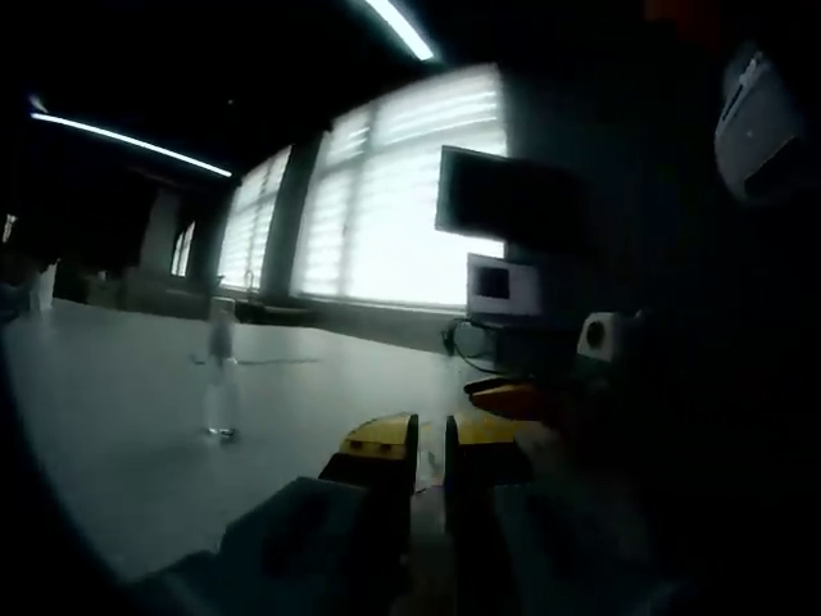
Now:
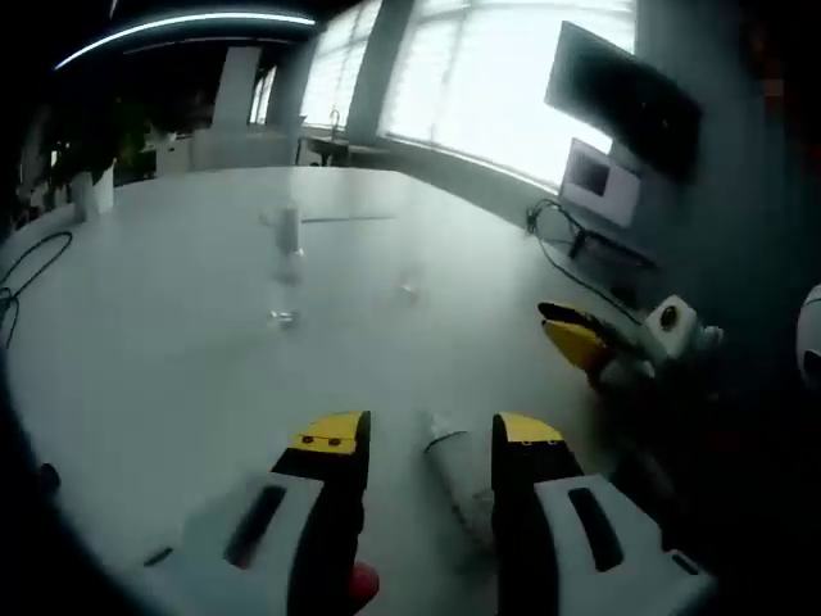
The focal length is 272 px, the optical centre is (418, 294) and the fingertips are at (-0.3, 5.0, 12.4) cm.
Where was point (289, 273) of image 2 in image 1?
[224, 381]
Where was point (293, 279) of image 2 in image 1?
[228, 390]
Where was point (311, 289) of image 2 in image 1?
[246, 413]
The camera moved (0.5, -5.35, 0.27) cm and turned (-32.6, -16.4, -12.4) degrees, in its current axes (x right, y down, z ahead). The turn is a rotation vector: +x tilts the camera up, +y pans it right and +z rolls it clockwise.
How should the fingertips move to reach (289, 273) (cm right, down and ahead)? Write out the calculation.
Match in image 1: (224, 381)
Lens distortion: too large to triangulate
Depth by eye ≈ 21.3 cm
Right of the camera ≈ -11.0 cm
Down from the camera ≈ -1.7 cm
Offset = (right, down, depth) − fingertips = (-11.0, -1.7, 21.3) − (-0.3, 5.0, 12.4) = (-10.7, -6.7, 8.9) cm
Between the fingers? no
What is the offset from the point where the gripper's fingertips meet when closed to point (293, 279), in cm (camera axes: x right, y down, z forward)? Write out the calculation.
Match in image 1: (228, 390)
Lens distortion: too large to triangulate
Depth by eye ≈ 21.8 cm
Right of the camera ≈ -10.9 cm
Down from the camera ≈ -1.3 cm
Offset = (right, down, depth) − fingertips = (-10.9, -1.3, 21.8) − (-0.3, 5.0, 12.4) = (-10.6, -6.3, 9.4) cm
Between the fingers? no
